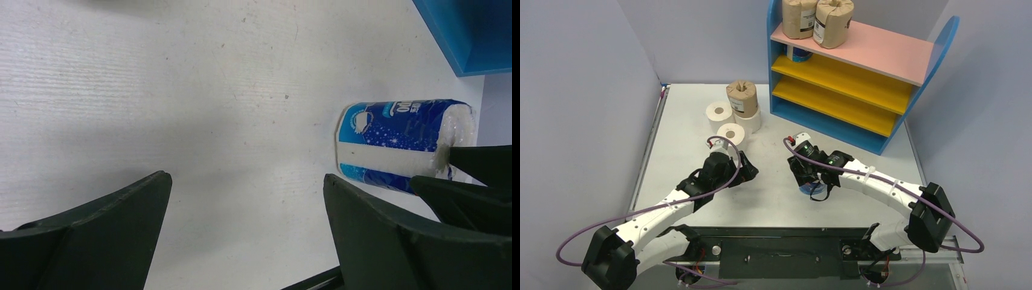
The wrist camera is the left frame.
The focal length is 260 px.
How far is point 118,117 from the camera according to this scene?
195 mm

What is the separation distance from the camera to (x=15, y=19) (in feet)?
0.521

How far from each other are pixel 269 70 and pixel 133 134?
5.65 inches

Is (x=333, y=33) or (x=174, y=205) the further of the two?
(x=333, y=33)

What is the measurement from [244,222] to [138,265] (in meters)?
0.164

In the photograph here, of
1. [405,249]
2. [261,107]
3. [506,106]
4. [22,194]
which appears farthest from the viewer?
[506,106]

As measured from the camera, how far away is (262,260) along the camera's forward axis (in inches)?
11.26

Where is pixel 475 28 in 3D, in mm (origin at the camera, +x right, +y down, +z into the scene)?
(421, -228, 492)

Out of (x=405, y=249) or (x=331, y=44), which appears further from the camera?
(x=331, y=44)

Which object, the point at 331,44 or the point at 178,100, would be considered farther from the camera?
the point at 331,44

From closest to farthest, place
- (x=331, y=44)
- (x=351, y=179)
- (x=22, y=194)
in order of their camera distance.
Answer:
(x=22, y=194) < (x=331, y=44) < (x=351, y=179)

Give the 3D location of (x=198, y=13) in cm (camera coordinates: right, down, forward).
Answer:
(-4.7, -11.4, 21.9)

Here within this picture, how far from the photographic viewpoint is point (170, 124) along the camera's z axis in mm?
217

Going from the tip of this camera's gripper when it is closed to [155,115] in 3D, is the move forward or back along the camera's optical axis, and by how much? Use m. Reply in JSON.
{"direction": "forward", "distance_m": 0.060}

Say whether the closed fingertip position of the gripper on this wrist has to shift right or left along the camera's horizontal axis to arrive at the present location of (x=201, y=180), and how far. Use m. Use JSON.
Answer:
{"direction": "left", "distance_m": 0.042}

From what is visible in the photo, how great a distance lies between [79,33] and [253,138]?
6.35 inches

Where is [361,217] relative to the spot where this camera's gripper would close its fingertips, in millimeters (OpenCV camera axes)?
(45, 9, -54)

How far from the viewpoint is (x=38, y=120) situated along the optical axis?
0.170 m

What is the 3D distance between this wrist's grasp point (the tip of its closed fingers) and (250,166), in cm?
11.5

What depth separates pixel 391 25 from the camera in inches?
14.55

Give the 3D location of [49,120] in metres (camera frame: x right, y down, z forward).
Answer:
(-0.137, -0.019, 0.173)

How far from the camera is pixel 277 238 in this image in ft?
0.966

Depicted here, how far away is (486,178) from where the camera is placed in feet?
0.803

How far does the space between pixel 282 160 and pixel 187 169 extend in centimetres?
10.6

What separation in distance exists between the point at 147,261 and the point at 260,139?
6.64 inches

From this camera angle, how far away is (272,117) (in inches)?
10.73

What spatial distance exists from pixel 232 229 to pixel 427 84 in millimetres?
412
